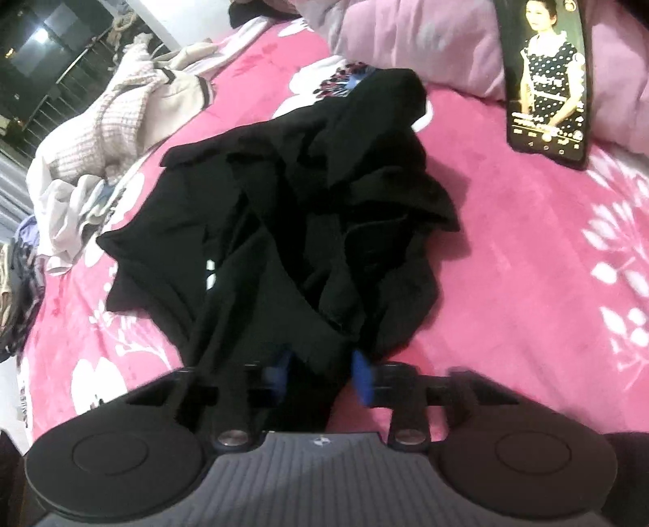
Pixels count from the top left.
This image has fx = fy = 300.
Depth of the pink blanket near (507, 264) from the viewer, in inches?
About 6.2 inches.

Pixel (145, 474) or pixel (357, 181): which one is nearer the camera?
Pixel (145, 474).

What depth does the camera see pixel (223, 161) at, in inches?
About 11.8 inches.

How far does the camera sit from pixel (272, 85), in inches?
About 14.3 inches.

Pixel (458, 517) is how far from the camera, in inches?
About 1.3 inches.

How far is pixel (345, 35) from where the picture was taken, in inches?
About 9.3 inches.

